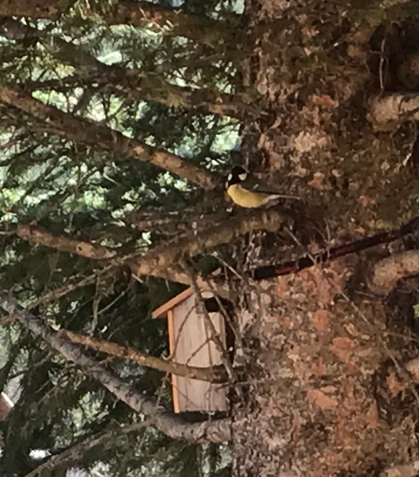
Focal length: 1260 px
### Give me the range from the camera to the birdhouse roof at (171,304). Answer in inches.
The birdhouse roof at (171,304) sits 103.2 inches from the camera.

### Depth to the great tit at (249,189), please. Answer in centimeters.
The great tit at (249,189) appears at a camera distance of 199.9 centimeters.

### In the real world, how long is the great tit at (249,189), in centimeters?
The real-world length of the great tit at (249,189) comes to approximately 11.5 centimeters.

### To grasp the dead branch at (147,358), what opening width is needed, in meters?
The dead branch at (147,358) measures 0.020 meters across.

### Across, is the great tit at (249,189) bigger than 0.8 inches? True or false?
true

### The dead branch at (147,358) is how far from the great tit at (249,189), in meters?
The direct distance between the great tit at (249,189) and the dead branch at (147,358) works out to 0.377 meters.

